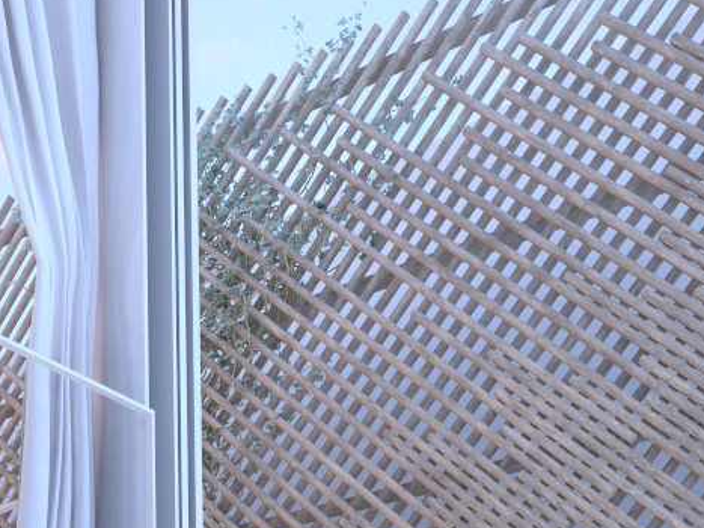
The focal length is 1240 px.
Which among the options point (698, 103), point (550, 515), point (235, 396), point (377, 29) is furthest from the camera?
point (377, 29)

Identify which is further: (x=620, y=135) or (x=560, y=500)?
(x=620, y=135)

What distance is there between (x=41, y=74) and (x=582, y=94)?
3.73 m

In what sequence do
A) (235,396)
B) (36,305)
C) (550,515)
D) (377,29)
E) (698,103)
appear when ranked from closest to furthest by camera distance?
1. (36,305)
2. (550,515)
3. (698,103)
4. (235,396)
5. (377,29)

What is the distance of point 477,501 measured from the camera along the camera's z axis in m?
4.14

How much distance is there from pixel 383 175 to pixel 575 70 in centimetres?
70

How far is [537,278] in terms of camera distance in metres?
4.41

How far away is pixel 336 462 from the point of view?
14.9 feet

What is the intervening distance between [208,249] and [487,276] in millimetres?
1199

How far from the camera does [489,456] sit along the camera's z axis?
4266 mm

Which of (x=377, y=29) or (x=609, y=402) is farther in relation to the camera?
(x=377, y=29)

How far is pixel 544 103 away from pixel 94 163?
2.24m

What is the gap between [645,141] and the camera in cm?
441

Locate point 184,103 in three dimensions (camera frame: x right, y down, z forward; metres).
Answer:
(-0.35, -0.30, 3.02)

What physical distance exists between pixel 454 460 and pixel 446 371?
0.31 m

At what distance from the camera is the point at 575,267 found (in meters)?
4.34

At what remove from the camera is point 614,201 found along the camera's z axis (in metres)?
4.45

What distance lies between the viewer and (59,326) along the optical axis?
2.61 meters

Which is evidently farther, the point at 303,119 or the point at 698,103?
the point at 303,119

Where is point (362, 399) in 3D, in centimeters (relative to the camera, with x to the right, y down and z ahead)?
(4, 42, 454)

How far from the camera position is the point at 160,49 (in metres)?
3.02

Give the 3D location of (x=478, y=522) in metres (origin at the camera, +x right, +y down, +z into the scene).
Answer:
(0.41, 0.75, 4.10)

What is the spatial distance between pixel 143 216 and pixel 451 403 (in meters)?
1.83
